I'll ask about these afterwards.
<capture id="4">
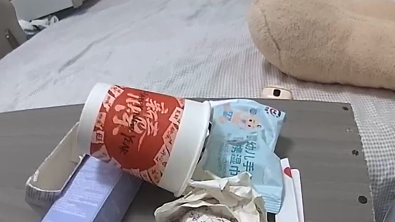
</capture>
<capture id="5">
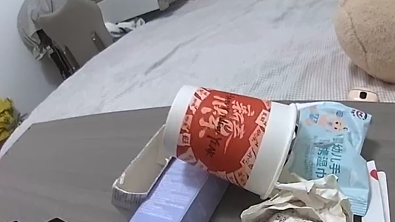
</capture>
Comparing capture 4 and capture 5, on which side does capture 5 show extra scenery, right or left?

Left.

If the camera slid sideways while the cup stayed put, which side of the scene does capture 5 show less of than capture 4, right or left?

Right.

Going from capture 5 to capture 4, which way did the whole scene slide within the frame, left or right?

Left.

